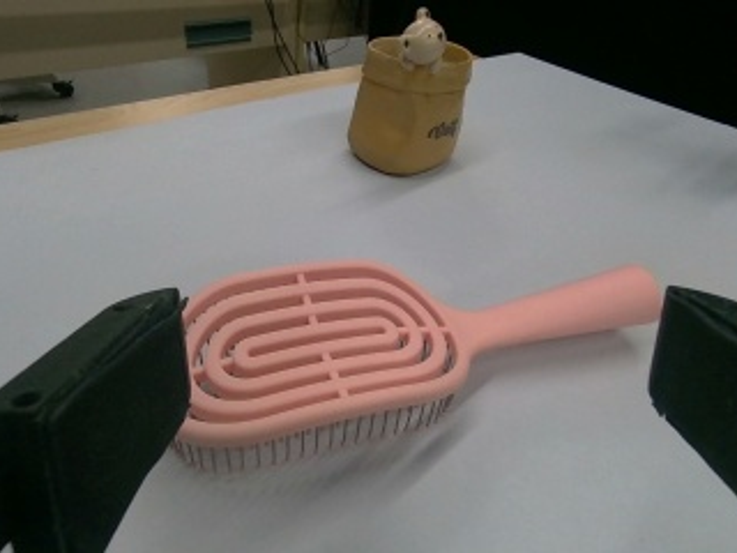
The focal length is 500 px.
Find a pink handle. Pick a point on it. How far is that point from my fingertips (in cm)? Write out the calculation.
Where the fingertips would meet: pixel (409, 309), depth ≈ 11.4 cm
Pink handle: pixel (611, 300), depth ≈ 22.7 cm
Ahead = object depth − fingertip depth = 22.7 − 11.4 = 11.3 cm
Right of the fingertips ≈ 10.2 cm
Down from the fingertips ≈ 0.3 cm
Straight-line distance = √(ahead² + right² + down²) = √(11.3² + 10.2² + 0.3²) = 15.2 cm
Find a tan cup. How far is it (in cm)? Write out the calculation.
Location: (404, 125)
Edges: (357, 93), (462, 117)
Size in pixels = √((462 − 357)² + (117 − 93)²) = 108 px
Physical size ≈ 7.7 cm
Depth = focal length × physical size ÷ size in pixels = 500 × 7.7 ÷ 108 = 35.6 cm
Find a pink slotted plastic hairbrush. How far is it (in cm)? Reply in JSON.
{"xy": [330, 353], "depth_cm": 17.9}
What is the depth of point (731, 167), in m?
0.445
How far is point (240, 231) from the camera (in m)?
0.287
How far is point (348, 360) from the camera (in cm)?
17.6
